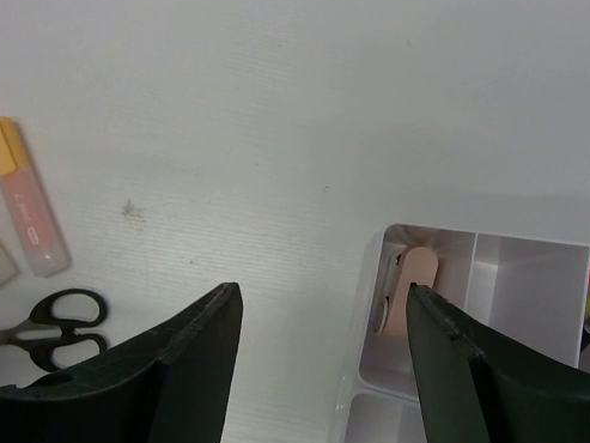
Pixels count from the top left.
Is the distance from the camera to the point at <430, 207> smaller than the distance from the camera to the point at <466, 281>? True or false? False
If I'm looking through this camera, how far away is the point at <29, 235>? 0.335 m
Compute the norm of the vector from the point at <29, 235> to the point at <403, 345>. 0.271 m
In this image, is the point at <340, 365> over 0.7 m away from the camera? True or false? False
